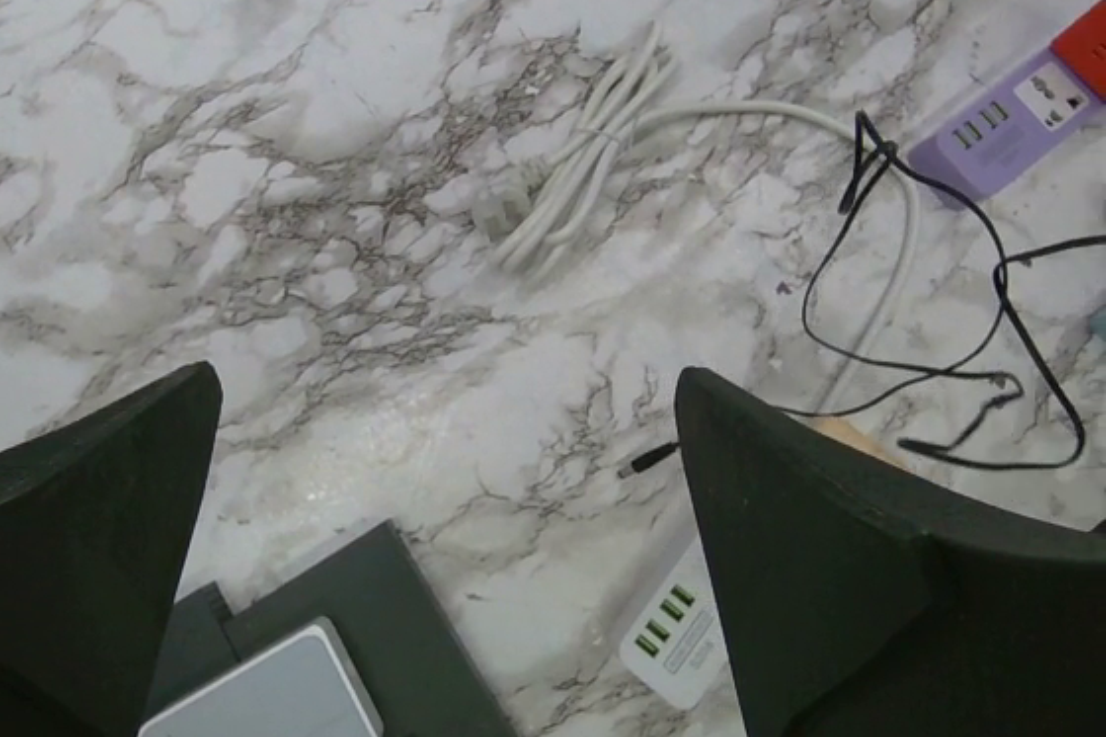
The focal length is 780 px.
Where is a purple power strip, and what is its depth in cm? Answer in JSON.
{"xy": [1029, 111], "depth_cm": 45.8}
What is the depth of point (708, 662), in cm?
39.3
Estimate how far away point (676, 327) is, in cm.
46.0
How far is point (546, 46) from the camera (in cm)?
49.7
